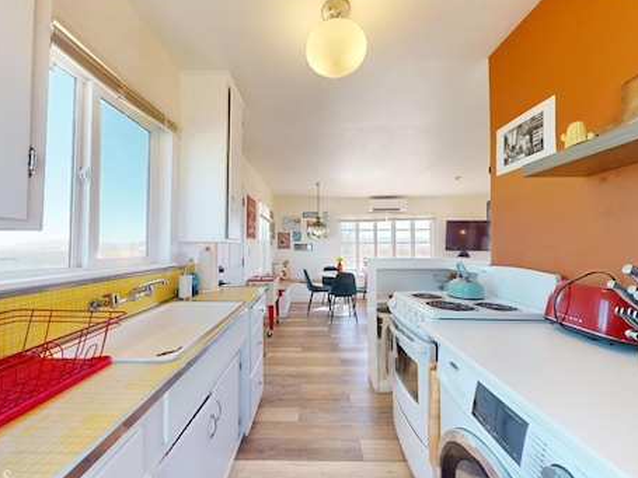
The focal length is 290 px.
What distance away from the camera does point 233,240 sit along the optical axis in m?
2.39

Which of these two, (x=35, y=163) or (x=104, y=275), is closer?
(x=35, y=163)

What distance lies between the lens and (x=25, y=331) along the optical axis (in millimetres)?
901

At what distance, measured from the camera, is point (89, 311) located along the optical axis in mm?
1171

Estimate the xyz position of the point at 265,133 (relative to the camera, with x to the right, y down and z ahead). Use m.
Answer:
(-0.60, -1.16, 3.21)

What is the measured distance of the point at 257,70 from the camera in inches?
81.3

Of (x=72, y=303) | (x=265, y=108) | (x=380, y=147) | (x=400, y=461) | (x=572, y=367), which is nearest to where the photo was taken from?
(x=572, y=367)

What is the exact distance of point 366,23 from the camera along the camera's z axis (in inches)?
63.9

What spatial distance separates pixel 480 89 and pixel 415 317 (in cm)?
200

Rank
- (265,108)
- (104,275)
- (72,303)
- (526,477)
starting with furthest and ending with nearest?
(265,108) > (104,275) > (72,303) > (526,477)

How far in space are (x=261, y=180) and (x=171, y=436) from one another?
184 inches

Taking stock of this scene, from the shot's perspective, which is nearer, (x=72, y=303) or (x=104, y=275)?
(x=72, y=303)

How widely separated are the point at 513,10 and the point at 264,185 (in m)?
4.47

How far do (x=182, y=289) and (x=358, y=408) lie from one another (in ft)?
5.05

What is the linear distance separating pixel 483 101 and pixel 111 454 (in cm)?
318

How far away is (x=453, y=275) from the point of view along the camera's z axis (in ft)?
7.90

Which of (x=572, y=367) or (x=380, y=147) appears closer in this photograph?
(x=572, y=367)

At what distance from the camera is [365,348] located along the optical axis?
350cm

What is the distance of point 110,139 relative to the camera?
60.7 inches

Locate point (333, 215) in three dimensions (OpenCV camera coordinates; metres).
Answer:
(0.30, -0.57, 7.07)

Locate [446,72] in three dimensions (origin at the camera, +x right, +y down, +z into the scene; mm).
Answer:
(896, -1186, 2133)

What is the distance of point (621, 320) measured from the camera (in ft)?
3.11

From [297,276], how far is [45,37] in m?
6.38
